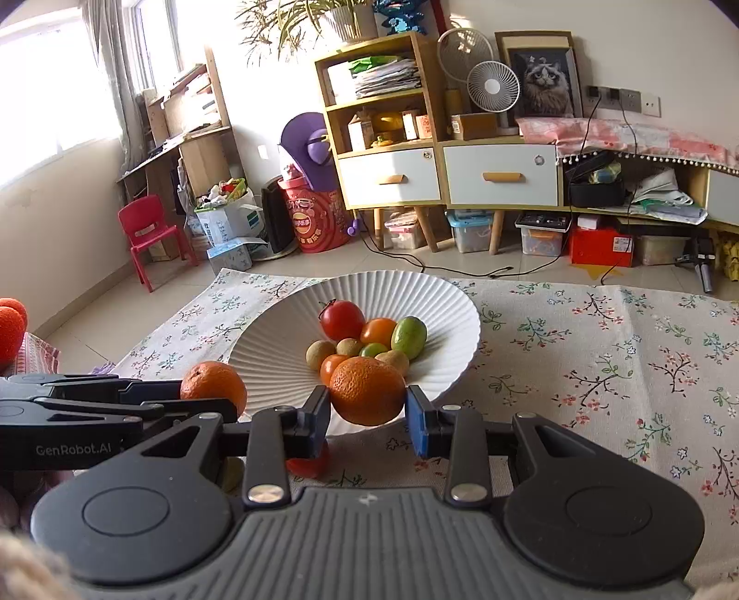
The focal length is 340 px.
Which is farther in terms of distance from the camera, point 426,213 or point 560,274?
point 426,213

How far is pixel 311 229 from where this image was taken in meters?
1.41

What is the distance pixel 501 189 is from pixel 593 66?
0.64m

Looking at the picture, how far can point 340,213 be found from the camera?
142.1 cm

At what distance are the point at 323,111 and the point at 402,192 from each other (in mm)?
409

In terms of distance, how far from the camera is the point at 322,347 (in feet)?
0.93

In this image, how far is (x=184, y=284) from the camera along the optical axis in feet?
5.12

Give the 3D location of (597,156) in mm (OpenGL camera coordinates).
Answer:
(664, 453, -748)

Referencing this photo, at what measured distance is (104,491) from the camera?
4.4cm

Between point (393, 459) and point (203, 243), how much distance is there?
182.4 cm

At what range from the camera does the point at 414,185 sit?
1092mm

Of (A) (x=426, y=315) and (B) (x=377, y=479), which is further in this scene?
(A) (x=426, y=315)

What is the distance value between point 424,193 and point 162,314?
1.19 meters

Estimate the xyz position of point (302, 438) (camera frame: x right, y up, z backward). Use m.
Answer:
(-0.019, -0.036, -0.095)

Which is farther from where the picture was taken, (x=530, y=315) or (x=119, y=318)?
(x=119, y=318)

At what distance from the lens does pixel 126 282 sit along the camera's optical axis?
75.55 inches

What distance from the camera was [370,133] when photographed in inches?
43.70
